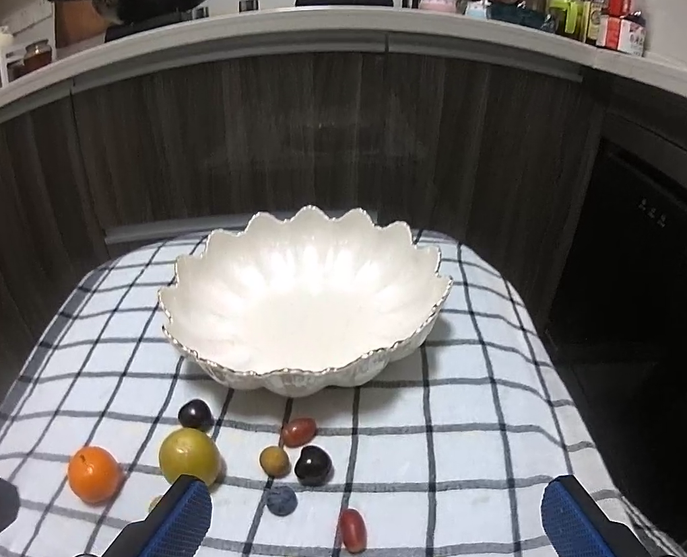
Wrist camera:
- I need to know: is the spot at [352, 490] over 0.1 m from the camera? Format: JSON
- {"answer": true}
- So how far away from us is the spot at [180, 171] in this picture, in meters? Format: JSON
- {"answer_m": 0.742}
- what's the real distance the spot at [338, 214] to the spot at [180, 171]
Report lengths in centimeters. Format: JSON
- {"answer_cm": 31.9}
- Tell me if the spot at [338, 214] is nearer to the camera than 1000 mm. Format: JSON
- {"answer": true}
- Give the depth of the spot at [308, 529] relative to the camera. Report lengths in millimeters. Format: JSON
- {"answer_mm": 248}
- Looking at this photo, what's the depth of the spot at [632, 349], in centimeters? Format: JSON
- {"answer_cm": 55.8}
